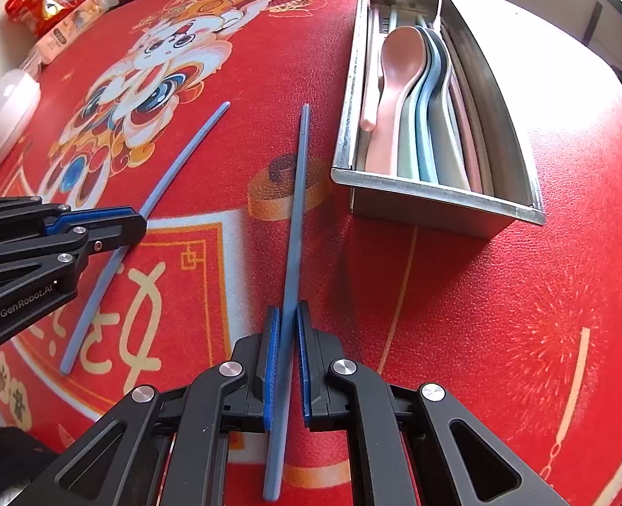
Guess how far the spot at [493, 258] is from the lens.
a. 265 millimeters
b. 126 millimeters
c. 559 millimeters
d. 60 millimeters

b

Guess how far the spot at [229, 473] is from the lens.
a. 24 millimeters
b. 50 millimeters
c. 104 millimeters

c

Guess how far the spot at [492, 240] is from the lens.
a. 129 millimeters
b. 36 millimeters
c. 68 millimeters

a

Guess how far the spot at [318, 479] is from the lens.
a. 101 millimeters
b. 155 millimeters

a

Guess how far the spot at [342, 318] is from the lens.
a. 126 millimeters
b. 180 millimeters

a

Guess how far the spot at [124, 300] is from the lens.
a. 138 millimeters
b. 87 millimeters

a

